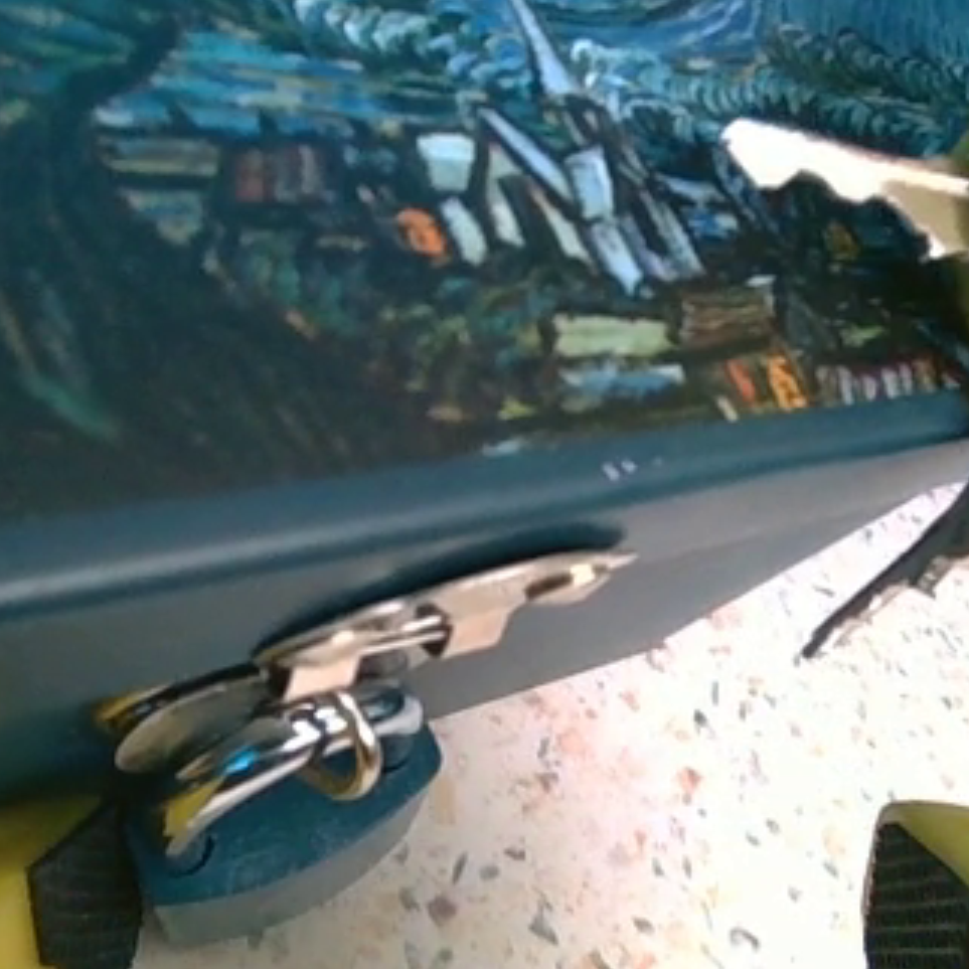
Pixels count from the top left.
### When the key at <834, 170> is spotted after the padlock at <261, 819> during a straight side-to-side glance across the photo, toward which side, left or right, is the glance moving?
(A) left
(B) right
B

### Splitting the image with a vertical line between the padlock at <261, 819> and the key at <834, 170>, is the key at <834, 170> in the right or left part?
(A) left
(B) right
B

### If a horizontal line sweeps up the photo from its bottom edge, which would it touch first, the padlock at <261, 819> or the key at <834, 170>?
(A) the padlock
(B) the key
A

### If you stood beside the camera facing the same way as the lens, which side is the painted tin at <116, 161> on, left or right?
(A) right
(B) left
B

